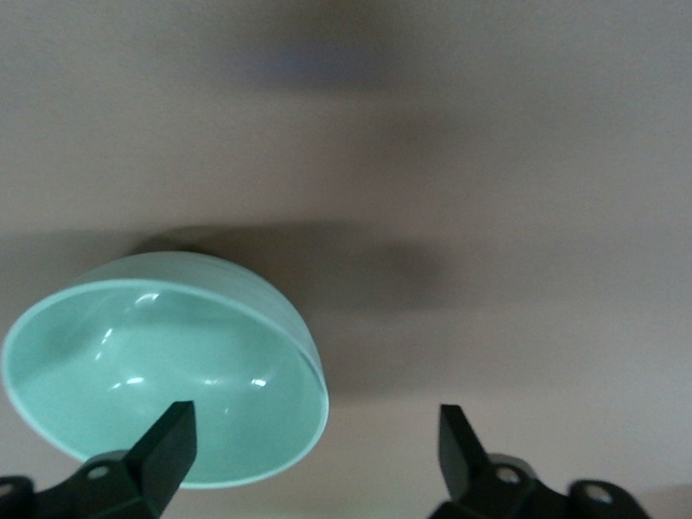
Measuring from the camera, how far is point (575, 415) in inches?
10.99

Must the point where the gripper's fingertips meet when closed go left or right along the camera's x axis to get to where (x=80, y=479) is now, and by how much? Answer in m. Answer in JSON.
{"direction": "left", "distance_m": 0.055}

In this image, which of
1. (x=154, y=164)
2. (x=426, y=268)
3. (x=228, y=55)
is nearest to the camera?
(x=228, y=55)

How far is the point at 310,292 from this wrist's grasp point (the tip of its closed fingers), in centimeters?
7.0

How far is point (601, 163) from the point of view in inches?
7.20

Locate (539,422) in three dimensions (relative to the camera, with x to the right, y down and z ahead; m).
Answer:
(0.129, 0.109, 0.282)

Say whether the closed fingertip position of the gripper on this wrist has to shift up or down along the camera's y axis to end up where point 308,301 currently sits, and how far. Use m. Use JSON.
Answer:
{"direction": "up", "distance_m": 0.039}

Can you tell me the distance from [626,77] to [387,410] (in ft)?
0.717

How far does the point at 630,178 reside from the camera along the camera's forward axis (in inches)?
7.36

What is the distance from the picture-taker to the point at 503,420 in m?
0.280

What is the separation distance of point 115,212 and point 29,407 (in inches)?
3.74

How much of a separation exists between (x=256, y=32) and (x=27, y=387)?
7.07 inches

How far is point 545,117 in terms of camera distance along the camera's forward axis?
0.563 feet

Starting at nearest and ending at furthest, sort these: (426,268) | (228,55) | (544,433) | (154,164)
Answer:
(228,55)
(154,164)
(426,268)
(544,433)

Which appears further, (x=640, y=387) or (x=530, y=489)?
(x=640, y=387)

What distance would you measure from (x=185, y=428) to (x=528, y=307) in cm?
17.8

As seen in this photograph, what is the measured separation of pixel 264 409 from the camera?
0.226 m

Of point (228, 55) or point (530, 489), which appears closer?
point (530, 489)

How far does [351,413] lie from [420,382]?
51 mm

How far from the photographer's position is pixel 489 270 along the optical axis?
0.213 metres

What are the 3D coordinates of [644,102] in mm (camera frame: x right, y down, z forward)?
(121, -65, 169)

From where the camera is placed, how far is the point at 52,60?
15.6cm

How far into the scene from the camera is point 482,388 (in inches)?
10.31

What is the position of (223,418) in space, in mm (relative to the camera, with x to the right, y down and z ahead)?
(-70, 88, 233)

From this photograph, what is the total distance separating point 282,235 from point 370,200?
0.045 metres

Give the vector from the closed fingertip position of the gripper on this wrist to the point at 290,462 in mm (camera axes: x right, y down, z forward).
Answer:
(-18, 39, 42)

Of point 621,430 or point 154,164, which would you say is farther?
point 621,430
